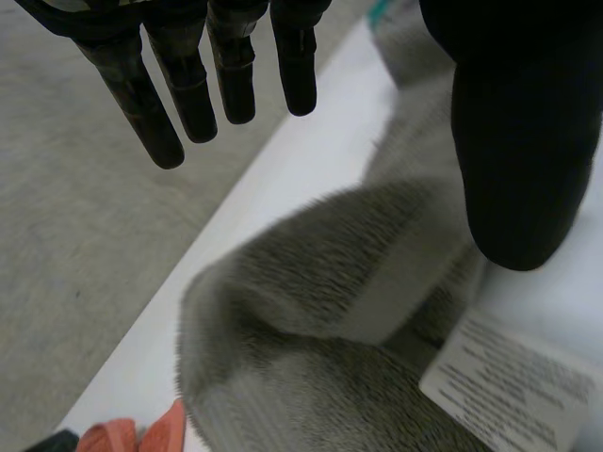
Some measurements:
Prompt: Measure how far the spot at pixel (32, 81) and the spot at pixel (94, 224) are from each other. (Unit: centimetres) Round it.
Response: 23

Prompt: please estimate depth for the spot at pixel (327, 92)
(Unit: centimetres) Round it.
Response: 68

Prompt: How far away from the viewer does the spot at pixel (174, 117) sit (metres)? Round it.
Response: 0.67

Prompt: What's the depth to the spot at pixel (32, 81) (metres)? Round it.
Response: 0.55

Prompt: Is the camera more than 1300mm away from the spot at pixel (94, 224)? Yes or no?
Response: no

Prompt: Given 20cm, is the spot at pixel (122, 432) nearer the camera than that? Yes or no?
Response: no

